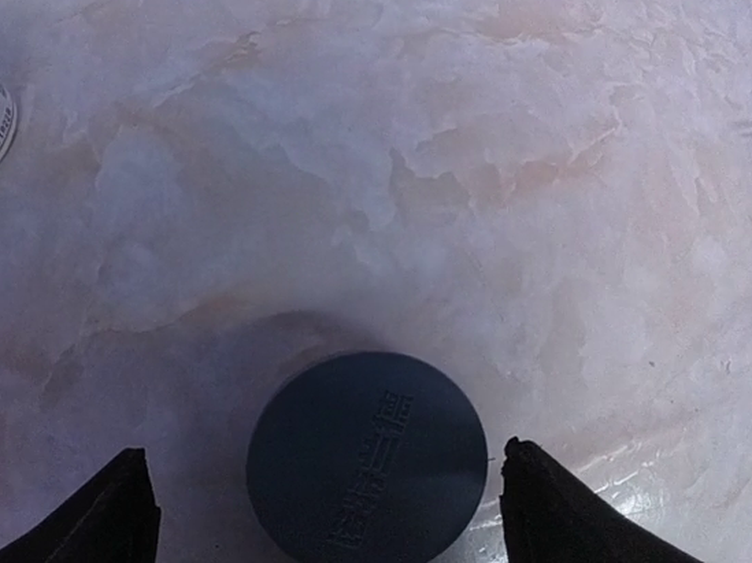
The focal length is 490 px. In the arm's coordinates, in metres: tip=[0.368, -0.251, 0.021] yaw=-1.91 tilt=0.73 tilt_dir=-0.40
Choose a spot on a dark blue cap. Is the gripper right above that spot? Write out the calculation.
Dark blue cap: pixel (365, 455)
Going straight down, the gripper lands at: (327, 474)
Offset right in the image: about 0.007 m
Offset up in the image: about 0.006 m
Image right, in the arm's axes = (cos(yaw), sin(yaw)) = (cos(-1.91), sin(-1.91)) = (-0.333, -0.943)
Image up, in the arm's axes = (-sin(yaw), cos(yaw)) = (0.943, -0.333)
Move = offset right * image right + offset up * image up = 0.007 * (-0.333, -0.943) + 0.006 * (0.943, -0.333) = (0.003, -0.009) m
Goal = tip + move = (0.368, -0.251) + (0.003, -0.009) = (0.371, -0.260) m
Length of the move = sqrt(0.003^2 + (-0.009)^2) = 0.009 m
Lined up (within 0.02 m)? 0.009 < 0.02, so yes
